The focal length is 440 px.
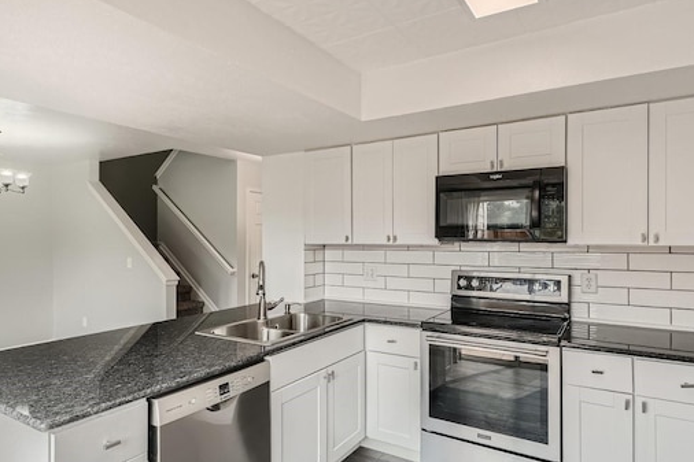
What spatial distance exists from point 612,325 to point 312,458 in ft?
6.12

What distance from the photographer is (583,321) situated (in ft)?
8.68

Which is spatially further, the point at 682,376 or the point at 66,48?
the point at 682,376

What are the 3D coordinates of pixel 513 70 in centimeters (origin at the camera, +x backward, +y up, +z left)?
(-216, 79, -82)

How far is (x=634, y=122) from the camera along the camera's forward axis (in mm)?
2312

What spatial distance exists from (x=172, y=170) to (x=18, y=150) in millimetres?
2084

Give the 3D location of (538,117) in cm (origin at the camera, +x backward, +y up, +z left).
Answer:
(-257, 67, -112)

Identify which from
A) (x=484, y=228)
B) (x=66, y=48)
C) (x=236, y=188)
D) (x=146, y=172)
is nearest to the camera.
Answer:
(x=66, y=48)

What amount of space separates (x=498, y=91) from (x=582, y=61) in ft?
1.24

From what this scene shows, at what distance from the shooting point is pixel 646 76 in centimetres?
192

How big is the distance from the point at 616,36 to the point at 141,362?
97.6 inches

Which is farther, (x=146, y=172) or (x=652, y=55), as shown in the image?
(x=146, y=172)

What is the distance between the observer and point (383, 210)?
10.3 feet

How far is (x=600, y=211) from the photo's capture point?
2400mm

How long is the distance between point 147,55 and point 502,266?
92.9 inches

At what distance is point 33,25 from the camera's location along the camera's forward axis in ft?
4.70

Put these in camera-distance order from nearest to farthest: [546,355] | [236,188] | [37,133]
[546,355] < [37,133] < [236,188]

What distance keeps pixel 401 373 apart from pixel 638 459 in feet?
4.11

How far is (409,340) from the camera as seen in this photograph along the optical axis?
2730 mm

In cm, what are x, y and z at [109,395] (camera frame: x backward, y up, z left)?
(-149, -55, 80)

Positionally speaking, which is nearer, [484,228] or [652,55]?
[652,55]

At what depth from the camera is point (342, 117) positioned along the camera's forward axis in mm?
2556

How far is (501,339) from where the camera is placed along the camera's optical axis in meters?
2.35
